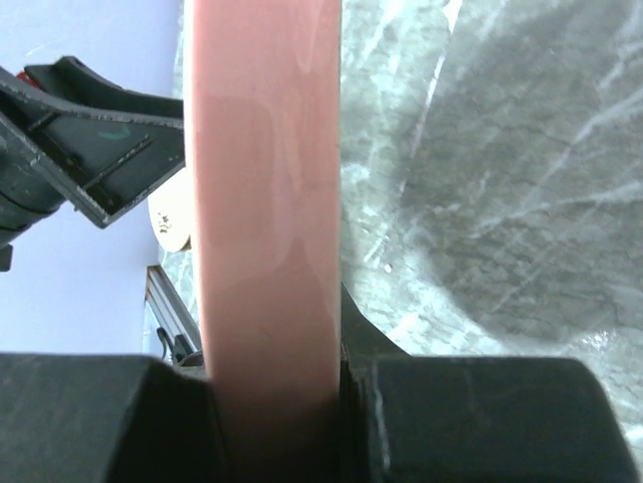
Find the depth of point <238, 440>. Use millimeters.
60 mm.
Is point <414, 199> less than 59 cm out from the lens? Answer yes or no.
Yes.
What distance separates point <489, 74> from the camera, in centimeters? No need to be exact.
21 cm.
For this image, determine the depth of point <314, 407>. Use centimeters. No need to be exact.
7 cm.
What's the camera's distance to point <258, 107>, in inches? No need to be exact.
2 in.
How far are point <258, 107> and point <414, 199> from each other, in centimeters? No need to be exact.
20 cm.
